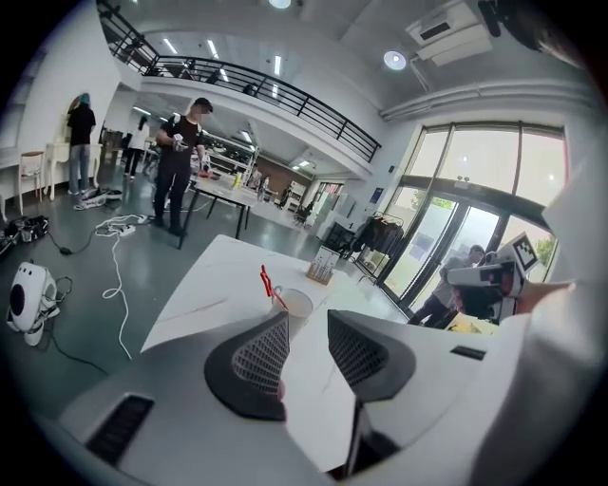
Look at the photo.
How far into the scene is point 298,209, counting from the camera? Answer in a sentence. From where the picture was taken, point 298,209 is about 5.39 m away.
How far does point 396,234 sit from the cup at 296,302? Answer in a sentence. The estimated distance from point 396,234 to the cup at 296,302 is 2.95 m.
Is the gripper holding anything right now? No, its jaws look open and empty.
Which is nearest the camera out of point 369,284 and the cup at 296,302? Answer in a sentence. In the depth comparison of point 369,284 and the cup at 296,302, the closer one is the cup at 296,302.
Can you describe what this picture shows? A fisheye view of a large indoor workspace with a white table in front, several people standing or working around the room, cables on the grey floor, a railed upper level and tall glass doors on the right.
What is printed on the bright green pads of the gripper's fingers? The pads are black, not green.
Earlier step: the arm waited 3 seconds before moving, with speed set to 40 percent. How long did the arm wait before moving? 3 seconds
